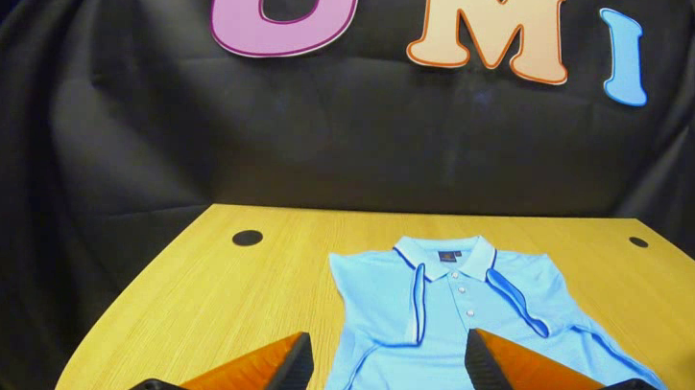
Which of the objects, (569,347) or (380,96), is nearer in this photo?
(569,347)

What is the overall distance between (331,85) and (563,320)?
1.709 ft

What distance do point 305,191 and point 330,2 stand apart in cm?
39.4

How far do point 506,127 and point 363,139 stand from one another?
0.267 meters

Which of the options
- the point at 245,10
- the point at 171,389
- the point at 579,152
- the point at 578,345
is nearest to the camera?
the point at 171,389

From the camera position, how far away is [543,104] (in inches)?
18.59

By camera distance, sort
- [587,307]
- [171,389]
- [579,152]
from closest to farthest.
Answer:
[171,389] < [587,307] < [579,152]

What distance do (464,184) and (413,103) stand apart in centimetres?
20.6

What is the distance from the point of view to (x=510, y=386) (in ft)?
0.247

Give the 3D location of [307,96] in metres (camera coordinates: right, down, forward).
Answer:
(-0.072, -0.190, 0.494)

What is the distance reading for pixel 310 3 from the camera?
422 millimetres

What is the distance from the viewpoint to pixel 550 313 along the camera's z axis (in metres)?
0.286

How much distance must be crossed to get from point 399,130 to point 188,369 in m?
0.505

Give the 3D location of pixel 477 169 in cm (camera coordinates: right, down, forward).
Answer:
(24.6, -5.9, 54.5)

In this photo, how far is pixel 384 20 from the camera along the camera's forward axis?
431 mm

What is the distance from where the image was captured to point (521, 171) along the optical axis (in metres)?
0.541

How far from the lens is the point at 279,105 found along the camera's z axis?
19.81 inches

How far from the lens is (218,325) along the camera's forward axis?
1.008ft

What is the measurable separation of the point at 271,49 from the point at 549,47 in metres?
0.501

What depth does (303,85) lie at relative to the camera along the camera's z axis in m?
0.486

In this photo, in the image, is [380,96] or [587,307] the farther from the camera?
[380,96]

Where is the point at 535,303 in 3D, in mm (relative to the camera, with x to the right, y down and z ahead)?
(234, 156, 312)

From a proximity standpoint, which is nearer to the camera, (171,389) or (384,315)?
(171,389)
